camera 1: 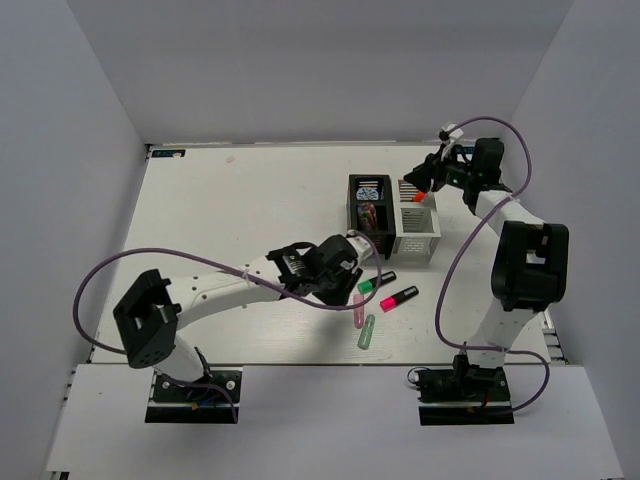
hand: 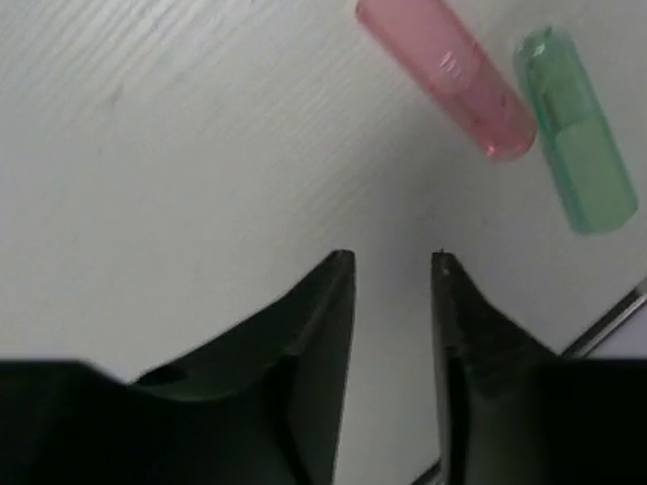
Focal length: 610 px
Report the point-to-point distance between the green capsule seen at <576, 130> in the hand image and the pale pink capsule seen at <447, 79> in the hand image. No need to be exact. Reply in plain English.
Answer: approx 0.05 m
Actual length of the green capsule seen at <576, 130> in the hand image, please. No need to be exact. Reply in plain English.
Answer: That's around 0.08 m.
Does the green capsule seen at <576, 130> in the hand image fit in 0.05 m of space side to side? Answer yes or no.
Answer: yes
